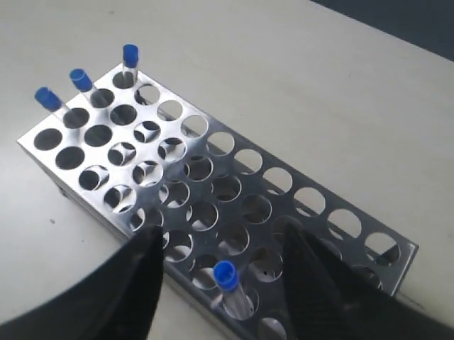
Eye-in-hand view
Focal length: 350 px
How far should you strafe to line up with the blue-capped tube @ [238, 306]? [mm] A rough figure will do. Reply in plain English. My estimate is 8 millimetres to the right.
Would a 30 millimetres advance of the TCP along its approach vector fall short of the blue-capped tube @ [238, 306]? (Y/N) Y
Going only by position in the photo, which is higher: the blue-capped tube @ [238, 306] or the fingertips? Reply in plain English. The fingertips are higher in the photo.
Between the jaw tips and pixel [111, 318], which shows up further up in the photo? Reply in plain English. The jaw tips are further up in the photo.
